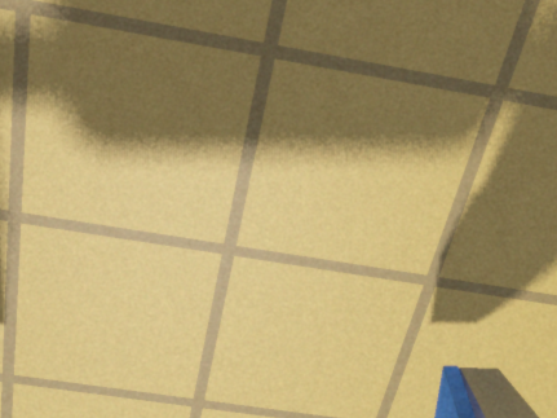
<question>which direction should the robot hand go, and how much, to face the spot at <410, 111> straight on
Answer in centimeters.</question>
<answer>3.2 centimeters to the right, then 4.1 centimeters up</answer>
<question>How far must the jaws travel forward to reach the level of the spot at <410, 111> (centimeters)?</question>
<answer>1.7 centimeters</answer>
